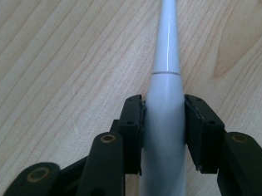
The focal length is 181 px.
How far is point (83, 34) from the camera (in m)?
0.12
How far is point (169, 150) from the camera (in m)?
0.08
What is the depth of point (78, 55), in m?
0.12
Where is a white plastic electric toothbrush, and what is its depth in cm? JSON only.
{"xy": [164, 124], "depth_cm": 8.5}
